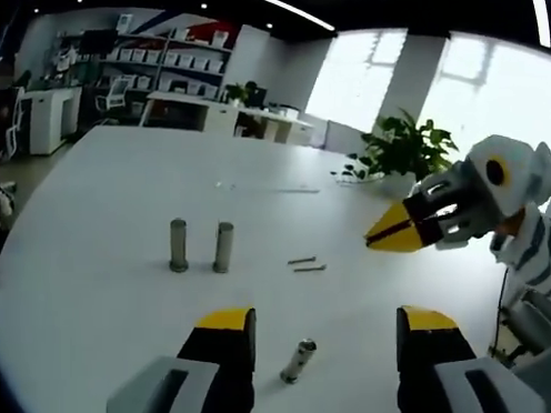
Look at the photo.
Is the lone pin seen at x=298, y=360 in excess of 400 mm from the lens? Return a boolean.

false

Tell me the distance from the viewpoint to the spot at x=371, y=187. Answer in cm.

90.1 cm

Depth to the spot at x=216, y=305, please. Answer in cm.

24.3 cm

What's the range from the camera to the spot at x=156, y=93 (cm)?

262.7 cm

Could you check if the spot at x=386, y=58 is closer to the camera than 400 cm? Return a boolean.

true

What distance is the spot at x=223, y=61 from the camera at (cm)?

438.4 cm

